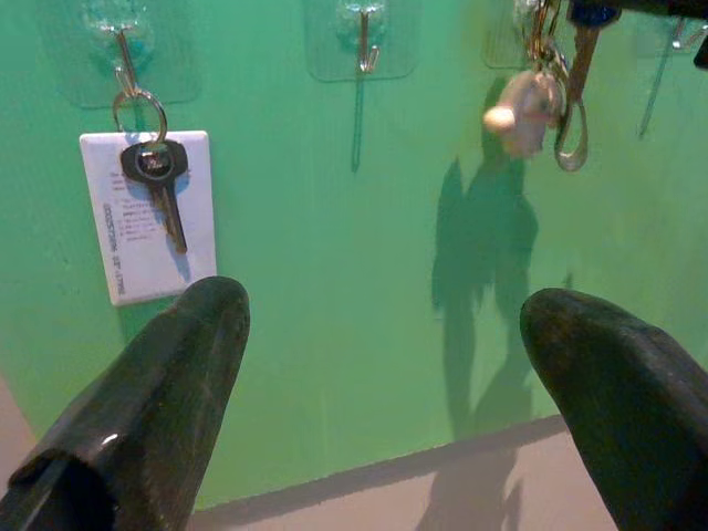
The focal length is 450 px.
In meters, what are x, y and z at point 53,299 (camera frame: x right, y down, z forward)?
(-0.157, 0.015, 0.227)

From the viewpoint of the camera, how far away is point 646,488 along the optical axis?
0.07m

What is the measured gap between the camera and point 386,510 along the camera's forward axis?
0.46 m

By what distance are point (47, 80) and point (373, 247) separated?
172 mm

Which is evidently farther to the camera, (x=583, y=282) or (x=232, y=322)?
(x=583, y=282)

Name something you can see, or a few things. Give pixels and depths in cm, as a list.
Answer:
- cream charm (519, 104): 21.3 cm
- white tag (149, 210): 20.9 cm

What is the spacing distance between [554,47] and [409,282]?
0.15 metres

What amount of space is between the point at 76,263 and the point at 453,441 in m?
0.32

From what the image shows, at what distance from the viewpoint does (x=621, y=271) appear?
34.2cm

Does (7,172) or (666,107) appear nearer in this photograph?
(7,172)

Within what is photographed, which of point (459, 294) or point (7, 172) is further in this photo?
point (459, 294)

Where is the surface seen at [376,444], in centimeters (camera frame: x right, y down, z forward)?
(1.1, 14.1, 36.5)

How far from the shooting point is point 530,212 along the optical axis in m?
0.29

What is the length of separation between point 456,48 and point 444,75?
14mm

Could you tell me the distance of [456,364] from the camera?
1.126ft

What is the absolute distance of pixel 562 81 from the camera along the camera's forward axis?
21.7 cm

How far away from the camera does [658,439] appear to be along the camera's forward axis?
2.51 inches

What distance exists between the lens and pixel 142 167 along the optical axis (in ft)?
0.65
